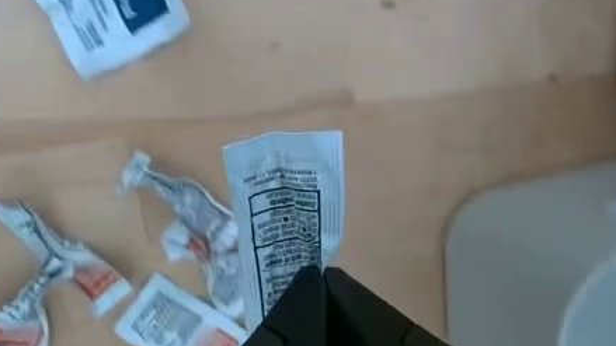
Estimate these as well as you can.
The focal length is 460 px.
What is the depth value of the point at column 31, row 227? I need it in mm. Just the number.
165
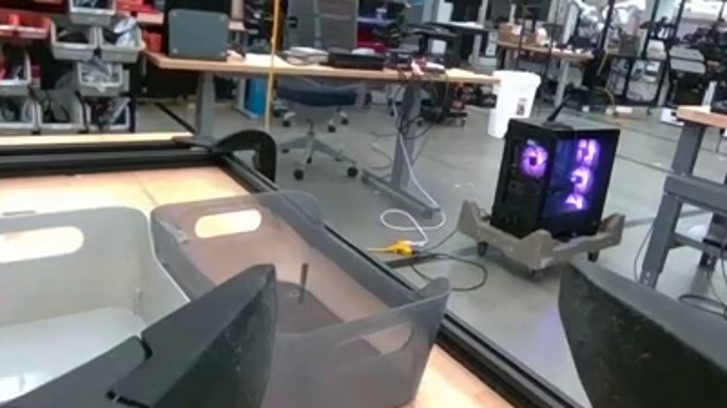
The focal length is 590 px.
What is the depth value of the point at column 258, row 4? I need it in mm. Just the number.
3324
